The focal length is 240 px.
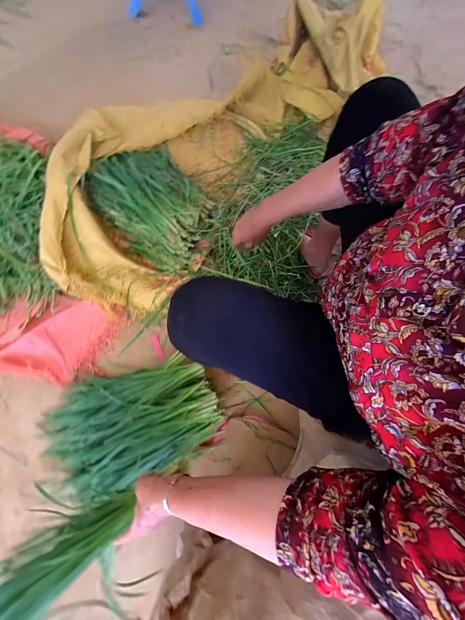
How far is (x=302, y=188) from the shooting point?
422mm

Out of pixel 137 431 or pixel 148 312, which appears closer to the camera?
pixel 137 431

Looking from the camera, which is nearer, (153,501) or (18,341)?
(153,501)

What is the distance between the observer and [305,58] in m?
0.90

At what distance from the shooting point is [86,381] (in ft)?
2.34

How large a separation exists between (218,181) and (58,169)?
0.52 meters

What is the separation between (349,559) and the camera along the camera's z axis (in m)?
0.21

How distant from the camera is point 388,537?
0.19 m

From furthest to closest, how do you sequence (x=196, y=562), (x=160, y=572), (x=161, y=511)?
(x=160, y=572)
(x=196, y=562)
(x=161, y=511)

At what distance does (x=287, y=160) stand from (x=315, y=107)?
30.0cm

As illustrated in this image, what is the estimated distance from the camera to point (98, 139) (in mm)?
854

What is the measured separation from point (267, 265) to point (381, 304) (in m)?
0.54

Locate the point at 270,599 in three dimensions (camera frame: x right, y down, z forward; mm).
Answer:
(60, 453, 368)

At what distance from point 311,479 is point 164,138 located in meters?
1.18

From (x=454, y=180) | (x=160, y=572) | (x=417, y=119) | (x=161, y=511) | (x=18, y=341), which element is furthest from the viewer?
(x=18, y=341)

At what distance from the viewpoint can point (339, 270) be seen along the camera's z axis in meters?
0.39

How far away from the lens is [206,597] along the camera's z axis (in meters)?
0.43

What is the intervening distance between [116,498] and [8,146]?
1.13m

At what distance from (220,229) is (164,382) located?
0.51 m

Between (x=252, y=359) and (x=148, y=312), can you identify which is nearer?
(x=252, y=359)

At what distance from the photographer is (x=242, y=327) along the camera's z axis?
38.7 cm

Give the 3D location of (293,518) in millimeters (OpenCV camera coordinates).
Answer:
(70, 241, 272)

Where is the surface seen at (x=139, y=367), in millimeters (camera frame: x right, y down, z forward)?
(-296, 183, 751)
